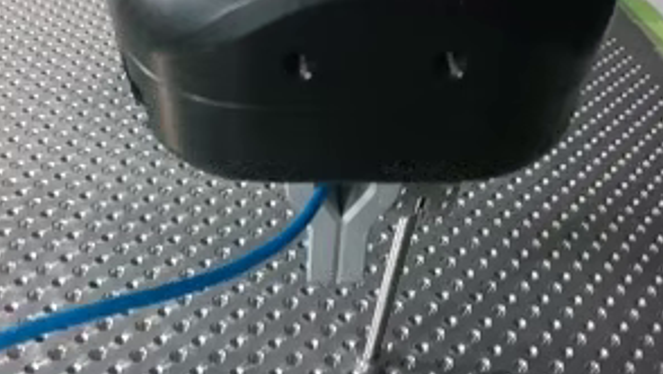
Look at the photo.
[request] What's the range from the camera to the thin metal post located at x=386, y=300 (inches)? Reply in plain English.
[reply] About 12.8in from the camera.
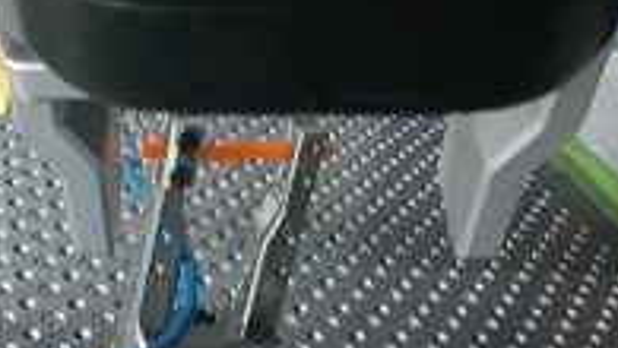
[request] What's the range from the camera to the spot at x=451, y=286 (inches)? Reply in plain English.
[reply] About 18.7in from the camera.
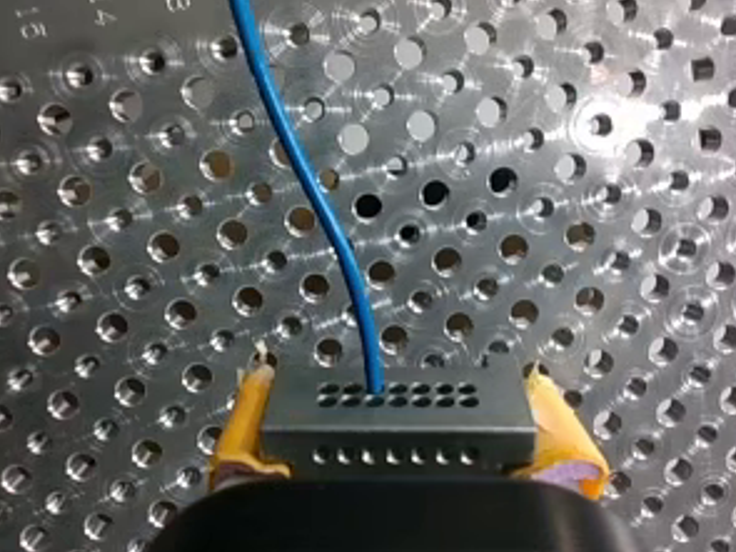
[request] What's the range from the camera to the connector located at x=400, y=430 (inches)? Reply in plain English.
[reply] About 4.3in from the camera.
